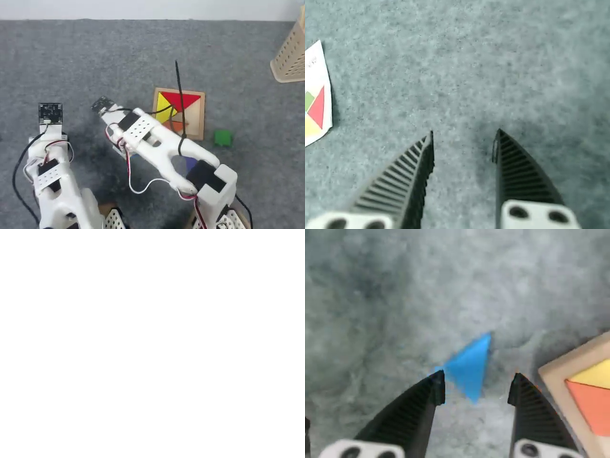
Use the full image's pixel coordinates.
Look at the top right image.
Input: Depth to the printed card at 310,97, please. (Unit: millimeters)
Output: Depth: 205 mm.
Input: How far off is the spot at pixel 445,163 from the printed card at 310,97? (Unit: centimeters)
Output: Approximately 14.6 cm.
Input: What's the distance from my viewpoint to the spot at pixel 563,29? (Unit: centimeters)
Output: Roughly 14.1 cm.
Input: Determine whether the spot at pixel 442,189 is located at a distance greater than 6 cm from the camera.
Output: yes
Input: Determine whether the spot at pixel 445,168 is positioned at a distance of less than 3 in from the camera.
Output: no
